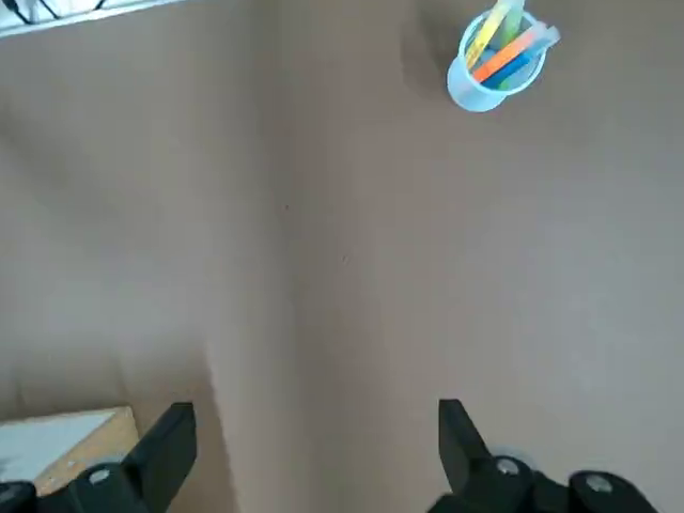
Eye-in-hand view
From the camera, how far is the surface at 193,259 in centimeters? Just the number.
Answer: 59
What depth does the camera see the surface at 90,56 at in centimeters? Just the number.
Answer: 57
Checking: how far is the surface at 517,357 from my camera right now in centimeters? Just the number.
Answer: 58
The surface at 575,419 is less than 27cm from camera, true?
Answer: no
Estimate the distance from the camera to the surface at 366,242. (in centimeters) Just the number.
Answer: 57
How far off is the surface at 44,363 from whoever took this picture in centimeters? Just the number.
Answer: 63
